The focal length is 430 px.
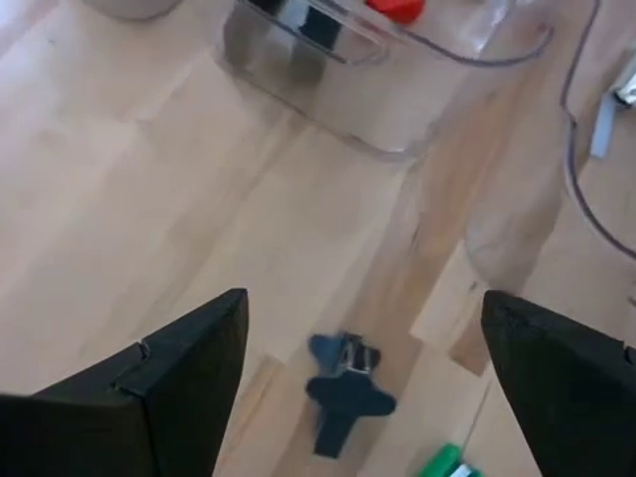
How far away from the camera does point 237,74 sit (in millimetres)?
266

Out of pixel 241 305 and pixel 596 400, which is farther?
pixel 241 305

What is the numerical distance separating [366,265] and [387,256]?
0.045ft

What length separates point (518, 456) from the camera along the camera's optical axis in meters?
0.223

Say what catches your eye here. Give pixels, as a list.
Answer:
- dark staple remover (345, 392)

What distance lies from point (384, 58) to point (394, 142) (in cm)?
6.4

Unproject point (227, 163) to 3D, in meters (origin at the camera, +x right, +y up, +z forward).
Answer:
(-0.052, 0.043, 0.250)

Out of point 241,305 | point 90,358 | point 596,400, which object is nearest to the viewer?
point 596,400

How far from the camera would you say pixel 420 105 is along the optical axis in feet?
0.900

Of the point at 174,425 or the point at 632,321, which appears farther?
the point at 632,321

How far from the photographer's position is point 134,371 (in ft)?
0.213

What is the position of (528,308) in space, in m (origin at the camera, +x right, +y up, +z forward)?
(0.046, -0.015, 0.091)

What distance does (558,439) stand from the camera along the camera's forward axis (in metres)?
0.076

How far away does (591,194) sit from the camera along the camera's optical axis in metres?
0.272

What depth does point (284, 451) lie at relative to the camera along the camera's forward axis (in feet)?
0.697

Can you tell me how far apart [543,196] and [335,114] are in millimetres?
140

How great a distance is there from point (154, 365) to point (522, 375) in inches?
2.79

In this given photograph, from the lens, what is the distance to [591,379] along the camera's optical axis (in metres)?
0.067
